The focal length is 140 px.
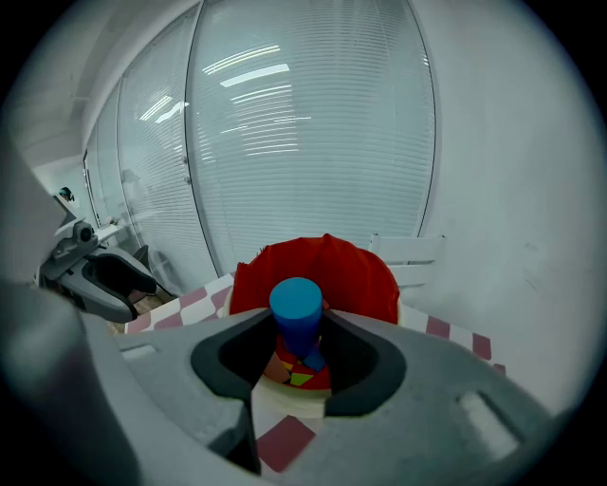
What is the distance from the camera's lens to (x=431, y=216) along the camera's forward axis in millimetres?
461

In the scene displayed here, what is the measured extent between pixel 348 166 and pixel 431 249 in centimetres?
48.7

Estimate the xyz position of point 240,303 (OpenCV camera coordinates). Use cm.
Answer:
(-6.4, 6.4, 13.5)

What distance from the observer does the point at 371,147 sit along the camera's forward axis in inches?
17.16

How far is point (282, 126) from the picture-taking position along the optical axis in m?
0.459

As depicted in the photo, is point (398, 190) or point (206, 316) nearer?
point (206, 316)

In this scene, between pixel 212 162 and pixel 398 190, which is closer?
pixel 398 190

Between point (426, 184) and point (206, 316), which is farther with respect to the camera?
point (426, 184)

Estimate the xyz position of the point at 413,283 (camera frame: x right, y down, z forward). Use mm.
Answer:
(522, 197, 564)

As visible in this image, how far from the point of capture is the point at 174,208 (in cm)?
69.6

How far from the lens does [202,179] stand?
0.611 meters

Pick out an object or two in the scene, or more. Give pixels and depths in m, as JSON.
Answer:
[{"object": "blue cylinder block", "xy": [297, 313], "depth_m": 0.076}]

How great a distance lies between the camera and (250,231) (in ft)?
2.263

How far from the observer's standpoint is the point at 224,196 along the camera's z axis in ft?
2.079

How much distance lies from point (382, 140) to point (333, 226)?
38.4cm

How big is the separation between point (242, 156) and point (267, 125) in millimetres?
166

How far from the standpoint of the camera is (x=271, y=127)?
46.5 cm

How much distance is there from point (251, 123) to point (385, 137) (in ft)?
1.695
